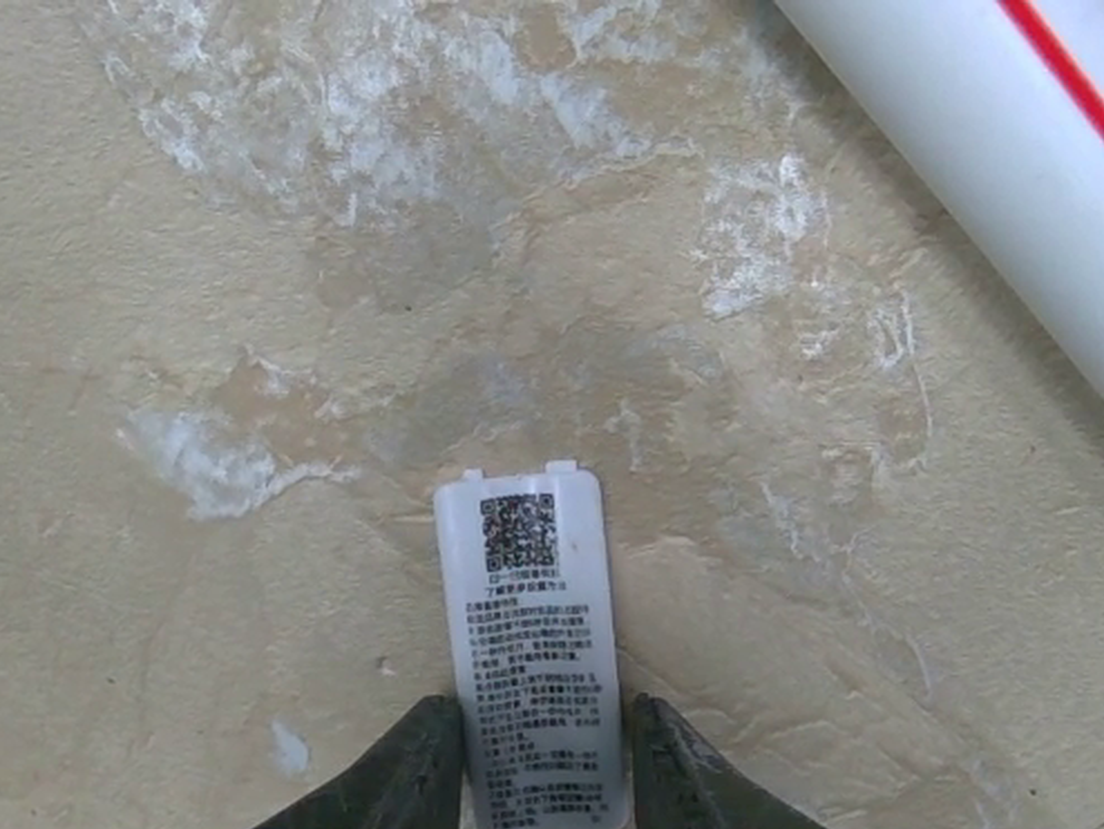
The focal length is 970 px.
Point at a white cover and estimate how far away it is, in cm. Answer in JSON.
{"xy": [533, 604], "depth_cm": 14.1}
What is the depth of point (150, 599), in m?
0.147
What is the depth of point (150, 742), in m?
0.154
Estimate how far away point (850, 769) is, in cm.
15.5
